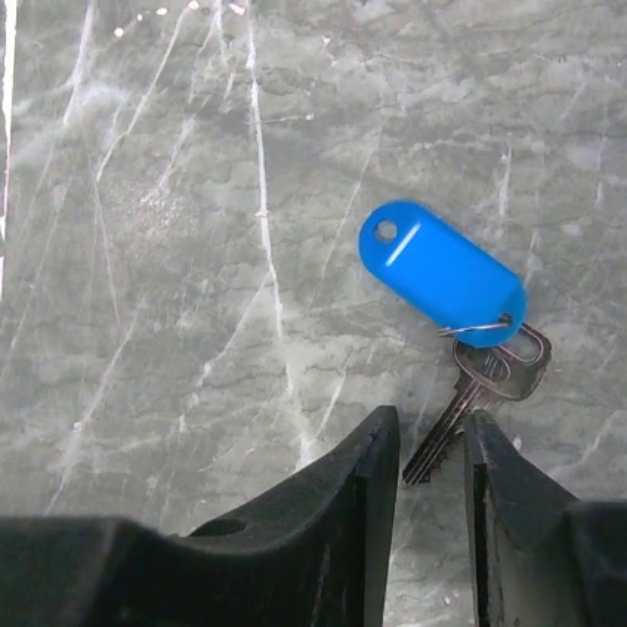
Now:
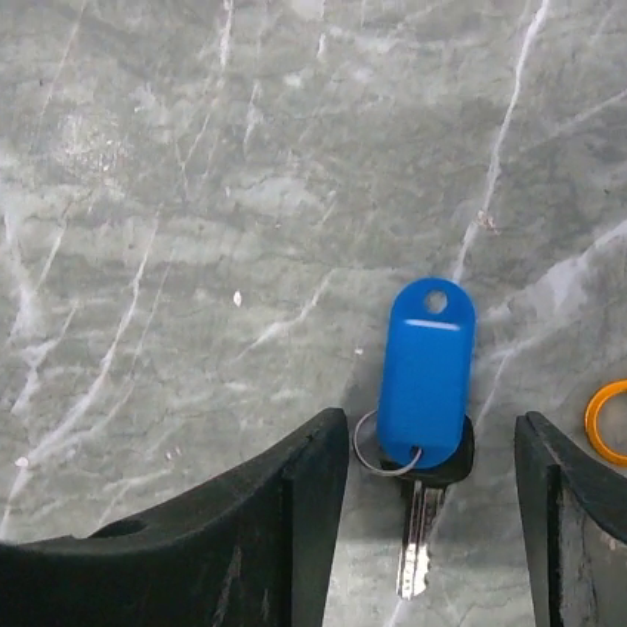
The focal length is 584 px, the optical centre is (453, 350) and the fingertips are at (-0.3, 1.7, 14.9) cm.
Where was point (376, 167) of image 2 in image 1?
out of view
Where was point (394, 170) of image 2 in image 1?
out of view
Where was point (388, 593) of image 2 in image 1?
out of view
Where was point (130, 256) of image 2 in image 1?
[410, 403]
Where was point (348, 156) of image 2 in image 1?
out of view
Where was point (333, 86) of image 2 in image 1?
[611, 233]
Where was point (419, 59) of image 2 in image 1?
out of view
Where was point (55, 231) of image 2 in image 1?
[335, 380]
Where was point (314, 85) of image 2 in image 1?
[592, 232]
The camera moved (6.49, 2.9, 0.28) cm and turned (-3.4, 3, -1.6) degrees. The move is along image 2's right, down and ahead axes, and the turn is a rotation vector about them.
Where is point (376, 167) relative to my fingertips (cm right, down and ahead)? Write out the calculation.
Match in image 1: out of view, so can't triangulate
Depth ~ 14.9 cm
Right of the camera = (x - centre x) * depth / focal length = (376 - 453) * 14.9 / 584 = -2.0 cm
Down from the camera = (y - centre y) * depth / focal length = (167 - 350) * 14.9 / 584 = -4.7 cm
Offset = (right, down, depth) - fingertips = (-2.0, -4.7, 14.9) - (-0.3, 1.7, 14.9) = (-1.7, -6.4, 0.0) cm
Between the fingers? no
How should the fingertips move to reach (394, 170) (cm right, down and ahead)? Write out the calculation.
Match in image 1: out of view, so can't triangulate
Depth ~ 14.9 cm
Right of the camera = (x - centre x) * depth / focal length = (394 - 453) * 14.9 / 584 = -1.5 cm
Down from the camera = (y - centre y) * depth / focal length = (170 - 350) * 14.9 / 584 = -4.6 cm
Offset = (right, down, depth) - fingertips = (-1.5, -4.6, 14.9) - (-0.3, 1.7, 14.9) = (-1.2, -6.3, 0.0) cm
Between the fingers? no
